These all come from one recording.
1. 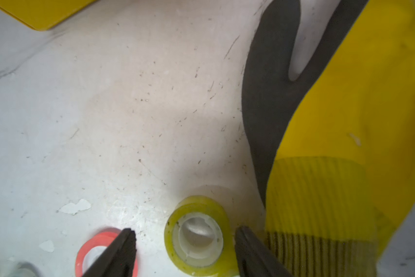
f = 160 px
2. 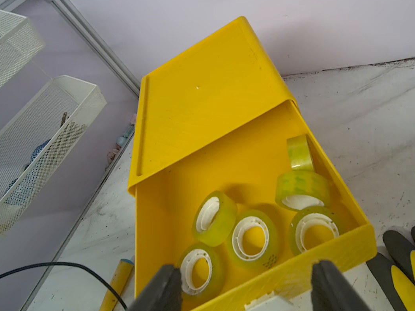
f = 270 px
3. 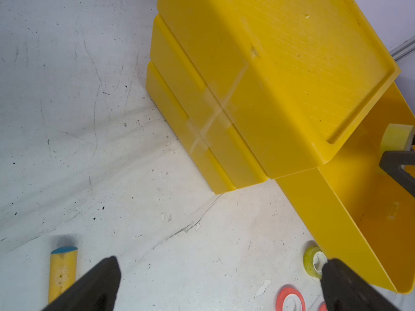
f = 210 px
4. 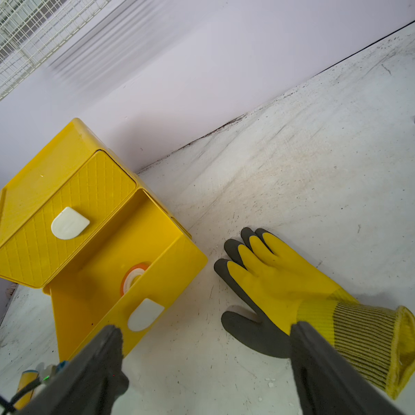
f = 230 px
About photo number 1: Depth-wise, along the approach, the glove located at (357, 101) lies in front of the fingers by 1.8 cm.
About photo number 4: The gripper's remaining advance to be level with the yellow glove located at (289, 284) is 15.3 cm.
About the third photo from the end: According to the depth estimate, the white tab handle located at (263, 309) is 18.0 cm from the camera.
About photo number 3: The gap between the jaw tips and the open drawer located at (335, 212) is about 12.6 cm.
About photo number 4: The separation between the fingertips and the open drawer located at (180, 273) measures 18.7 cm.
